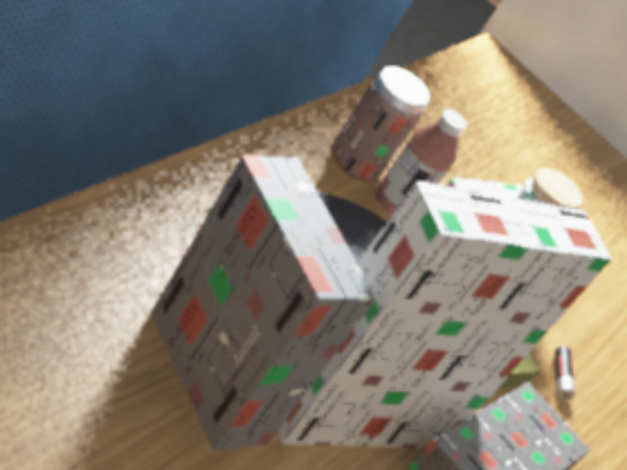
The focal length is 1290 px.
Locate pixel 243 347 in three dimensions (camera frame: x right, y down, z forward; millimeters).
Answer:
(-59, 96, 1097)

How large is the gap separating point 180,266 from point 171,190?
0.205 m

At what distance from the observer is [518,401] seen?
1.281 metres

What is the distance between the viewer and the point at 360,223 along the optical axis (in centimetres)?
146.4

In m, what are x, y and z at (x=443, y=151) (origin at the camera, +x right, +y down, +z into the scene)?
(0.149, -0.094, 1.474)

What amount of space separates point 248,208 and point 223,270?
0.065 m

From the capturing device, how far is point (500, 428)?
1238 millimetres

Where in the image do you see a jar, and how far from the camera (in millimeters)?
(380, 124), 1490 millimeters

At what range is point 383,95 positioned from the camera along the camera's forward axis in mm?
1479

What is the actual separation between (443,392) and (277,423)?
0.164 metres

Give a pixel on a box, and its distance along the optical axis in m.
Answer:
(446, 315), 1.102 m

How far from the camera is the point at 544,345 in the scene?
1490 mm

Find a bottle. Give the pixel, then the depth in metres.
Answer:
[421,160], 1.480 metres

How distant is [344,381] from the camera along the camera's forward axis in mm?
1131

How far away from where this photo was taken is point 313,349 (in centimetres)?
107.2

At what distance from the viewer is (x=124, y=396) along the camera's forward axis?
3.714 feet

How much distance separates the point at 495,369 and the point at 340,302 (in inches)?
9.11
